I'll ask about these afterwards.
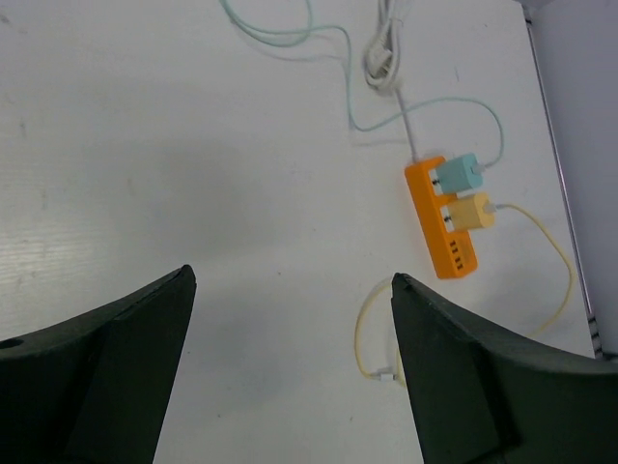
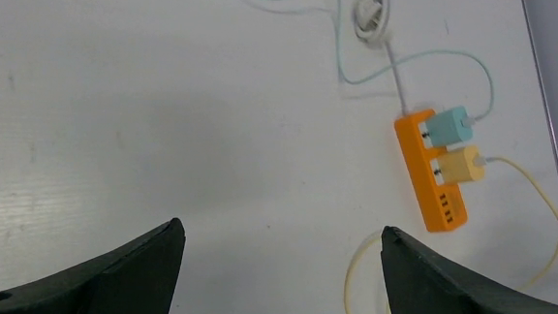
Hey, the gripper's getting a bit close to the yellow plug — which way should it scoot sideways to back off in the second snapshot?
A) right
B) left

B

